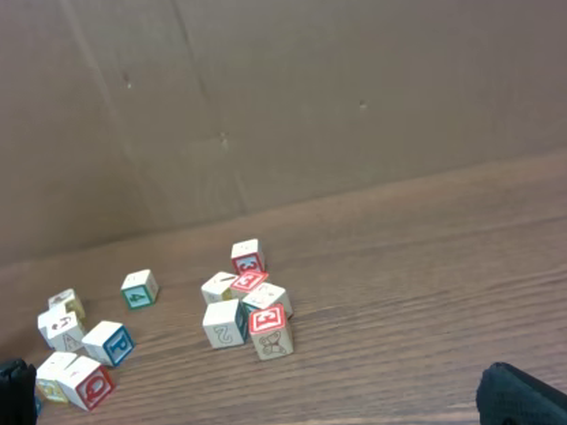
**Question:** Between the point at <438, 252> and the point at <48, 416>, which is further from where the shot was taken?
**Answer:** point at <438, 252>

**Question:** Does the point at <533, 294> appear deeper in the image than the point at <57, 239>?
**Answer:** No

**Question:** Need to know the nearer one: the point at <276, 172> or the point at <333, 318>.
**Answer:** point at <333, 318>

**Question:** Guess how far the point at <226, 395> is from the lens. Report lengths in inches. Number only.
**Answer:** 13

**Question:** Based on this photo, what's the distance between the point at <276, 172> and the point at <533, 294> (inches)? Number only.
**Answer:** 14

